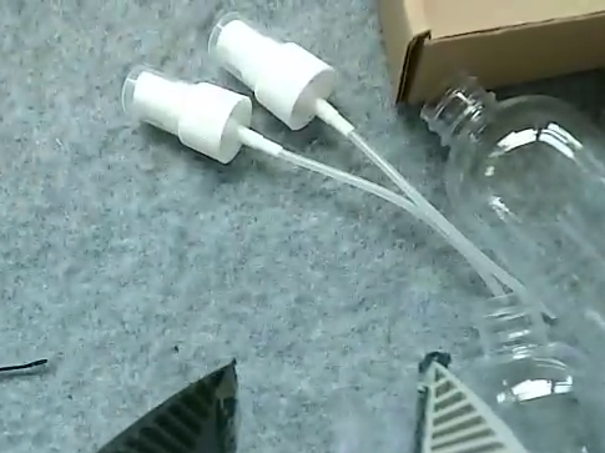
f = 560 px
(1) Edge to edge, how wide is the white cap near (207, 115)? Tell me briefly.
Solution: Around 18 mm, I'd say.
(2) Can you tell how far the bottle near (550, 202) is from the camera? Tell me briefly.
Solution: About 181 mm from the camera.
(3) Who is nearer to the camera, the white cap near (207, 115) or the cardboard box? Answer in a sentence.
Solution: It's the cardboard box.
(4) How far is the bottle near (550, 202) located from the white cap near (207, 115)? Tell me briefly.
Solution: Around 114 mm, point to point.
